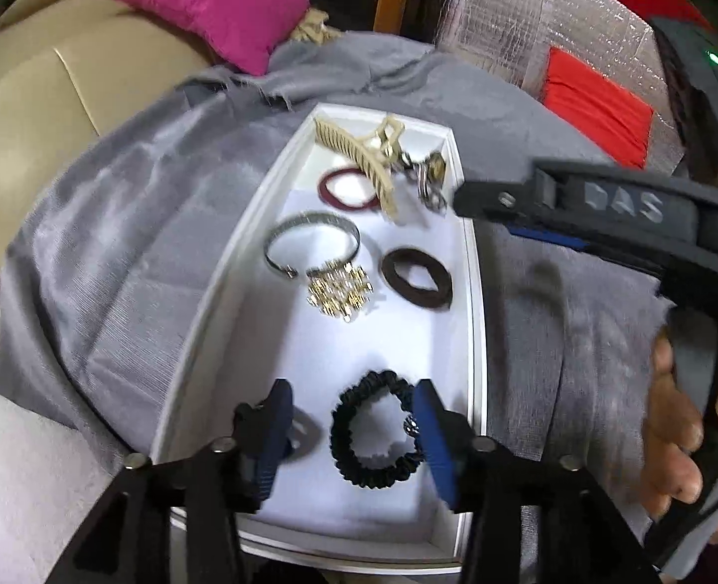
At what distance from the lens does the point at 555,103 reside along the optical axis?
1.994 feet

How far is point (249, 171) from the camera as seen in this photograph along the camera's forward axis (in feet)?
0.832

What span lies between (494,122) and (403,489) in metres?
0.586

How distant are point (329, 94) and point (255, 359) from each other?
0.433 m

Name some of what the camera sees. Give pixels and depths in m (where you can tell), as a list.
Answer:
- white tray (231, 286): 0.152 m
- silver bangle (311, 243)
- maroon hair tie (346, 188)
- watch (431, 178): 0.248 m
- black scrunchie (376, 428): 0.143 m
- brown hair tie (418, 278)

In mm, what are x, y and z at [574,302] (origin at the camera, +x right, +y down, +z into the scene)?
(180, 6, 209)

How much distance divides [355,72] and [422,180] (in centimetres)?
35.5

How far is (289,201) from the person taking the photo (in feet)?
0.733

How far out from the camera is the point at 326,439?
0.137m

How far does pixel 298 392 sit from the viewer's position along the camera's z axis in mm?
149

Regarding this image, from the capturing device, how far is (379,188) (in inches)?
8.49

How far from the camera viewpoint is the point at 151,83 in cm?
28.0

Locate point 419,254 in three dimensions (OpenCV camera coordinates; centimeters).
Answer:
(4.1, -2.6, 20.5)

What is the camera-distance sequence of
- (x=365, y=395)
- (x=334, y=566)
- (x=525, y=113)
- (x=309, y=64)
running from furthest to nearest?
(x=525, y=113) → (x=309, y=64) → (x=365, y=395) → (x=334, y=566)

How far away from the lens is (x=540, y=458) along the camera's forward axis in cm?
13.4

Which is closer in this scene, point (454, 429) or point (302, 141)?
point (454, 429)

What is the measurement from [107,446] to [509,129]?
0.694 meters

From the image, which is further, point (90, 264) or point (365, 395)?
point (90, 264)
